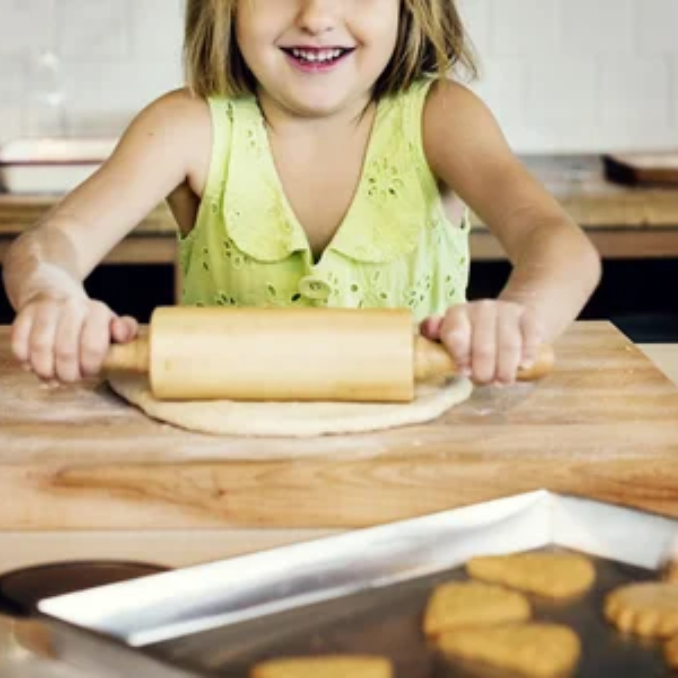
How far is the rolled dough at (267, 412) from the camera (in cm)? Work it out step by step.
Endpoints: (110, 389), (471, 394)
Physical span ≈ 28.0 cm
Span in pixels = √((471 - 110)² + (394 - 389)²) = 361 px
Focal length ≈ 1810 px
Depth = focal length × physical span / span in pixels = 1810 × 28.0 / 361 = 140.4 cm
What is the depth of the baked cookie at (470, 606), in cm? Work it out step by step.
Endpoints: (422, 621), (530, 602)
Physical span ≈ 6.1 cm
Span in pixels = √((530 - 422)² + (621 - 602)²) = 110 px
Depth = focal length × physical span / span in pixels = 1810 × 6.1 / 110 = 100.4 cm
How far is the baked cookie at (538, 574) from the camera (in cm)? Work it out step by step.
Endpoints: (466, 571), (595, 571)
Physical span ≈ 7.7 cm
Span in pixels = 595 - 466 = 129 px
Depth = focal length × physical span / span in pixels = 1810 × 7.7 / 129 = 108.0 cm
